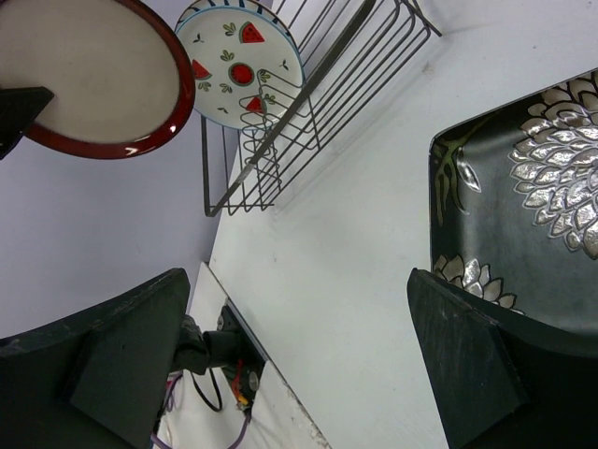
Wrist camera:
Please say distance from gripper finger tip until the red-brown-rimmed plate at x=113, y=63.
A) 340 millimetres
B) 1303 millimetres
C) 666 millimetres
A)

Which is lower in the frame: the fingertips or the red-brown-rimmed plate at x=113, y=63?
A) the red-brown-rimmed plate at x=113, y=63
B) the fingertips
B)

